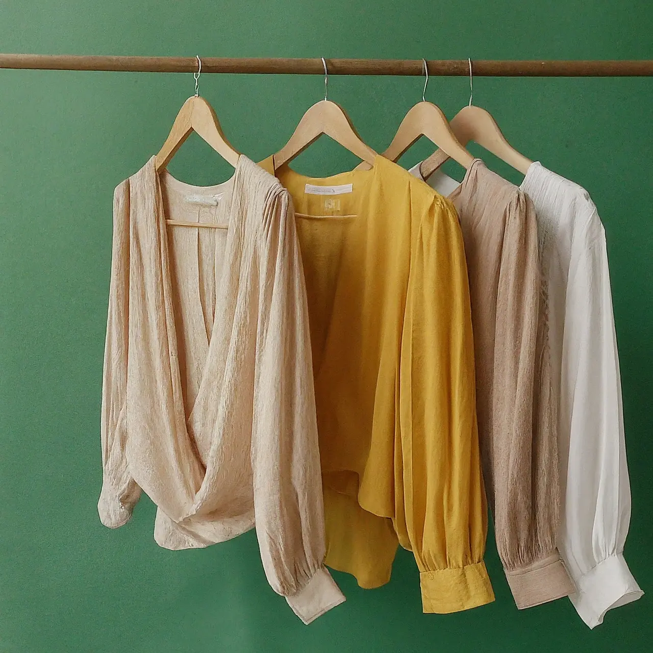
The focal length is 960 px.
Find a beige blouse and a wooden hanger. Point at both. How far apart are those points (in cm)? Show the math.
Beige blouse: pixel (216, 377), depth ≈ 124.5 cm
Wooden hanger: pixel (205, 130), depth ≈ 131.3 cm
Difference in the image plane ≈ 33.7 cm
Depth difference = 131.3 - 124.5 = 6.8 cm
Total distance = √(difference in the image plane² + depth difference²) = √(33.7² + 6.8²) = 34.4 cm
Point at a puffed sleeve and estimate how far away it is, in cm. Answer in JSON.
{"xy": [287, 428], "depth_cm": 119.3}
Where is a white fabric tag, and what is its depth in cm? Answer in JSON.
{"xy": [327, 189], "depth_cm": 138.5}
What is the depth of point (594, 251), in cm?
120.0
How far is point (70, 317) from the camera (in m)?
1.641
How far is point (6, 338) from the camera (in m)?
1.639
